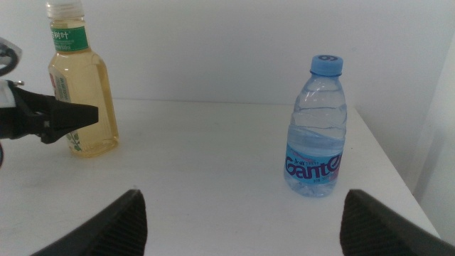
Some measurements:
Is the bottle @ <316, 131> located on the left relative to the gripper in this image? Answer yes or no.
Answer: No
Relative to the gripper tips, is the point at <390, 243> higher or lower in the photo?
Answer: The point at <390, 243> is lower in the photo.
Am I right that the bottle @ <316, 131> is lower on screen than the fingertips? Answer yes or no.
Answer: No.
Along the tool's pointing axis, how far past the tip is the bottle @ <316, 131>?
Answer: Looks like 230 mm.
